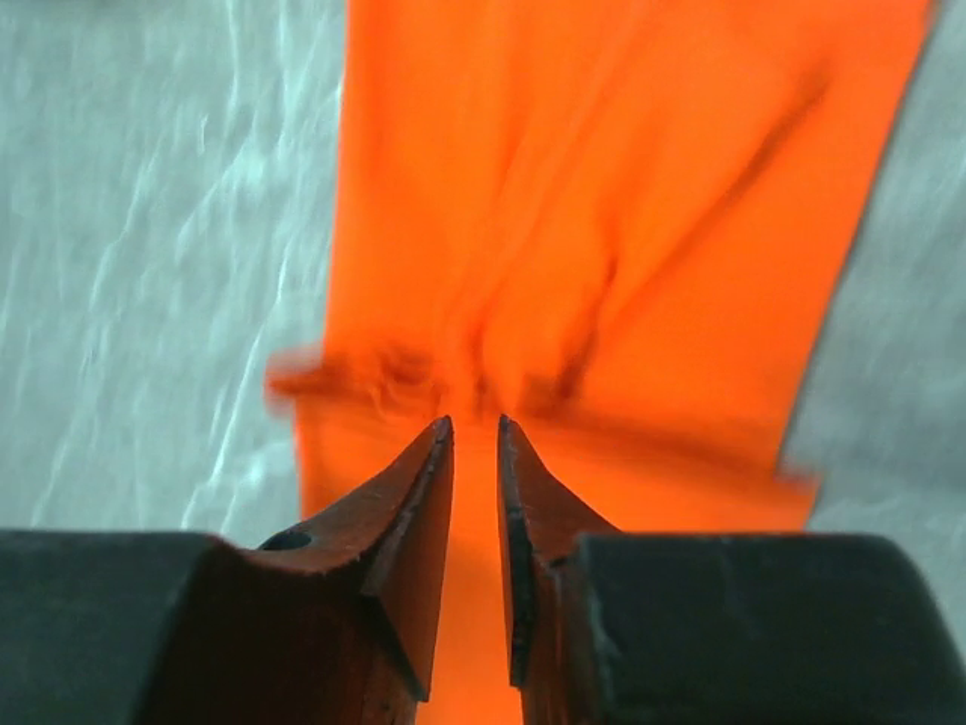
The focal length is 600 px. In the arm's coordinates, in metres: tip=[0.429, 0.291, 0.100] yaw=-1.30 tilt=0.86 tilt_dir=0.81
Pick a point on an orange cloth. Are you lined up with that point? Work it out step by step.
Orange cloth: pixel (601, 197)
Where the gripper would land, going straight down: (588, 381)
Error right in the picture: about 0.004 m
Error up in the picture: about 0.063 m
Picture right, in the arm's axes = (cos(yaw), sin(yaw)) = (cos(-1.30), sin(-1.30)) = (0.267, -0.964)
Picture up, in the arm's axes = (-sin(yaw), cos(yaw)) = (0.964, 0.267)
Move = error right * picture right + error up * picture up = 0.004 * (0.267, -0.964) + 0.063 * (0.964, 0.267) = (0.062, 0.013) m
Goal = tip + move = (0.429, 0.291) + (0.062, 0.013) = (0.491, 0.304) m
Distance to move = sqrt(0.062^2 + 0.013^2) = 0.063 m
Lined up (within 0.02 m)? 0.063 >= 0.02, so no
